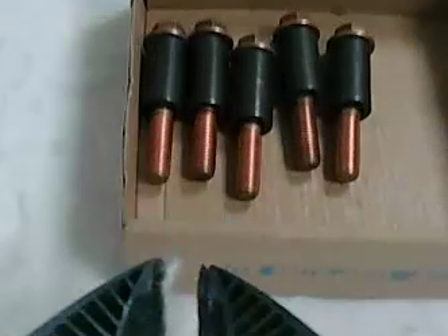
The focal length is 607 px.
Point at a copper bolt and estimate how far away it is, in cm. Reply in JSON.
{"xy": [156, 146], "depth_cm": 24.2}
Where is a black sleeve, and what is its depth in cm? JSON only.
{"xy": [162, 74], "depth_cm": 25.1}
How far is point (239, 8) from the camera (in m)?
0.30
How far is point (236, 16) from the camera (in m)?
0.30
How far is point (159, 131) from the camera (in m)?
0.24
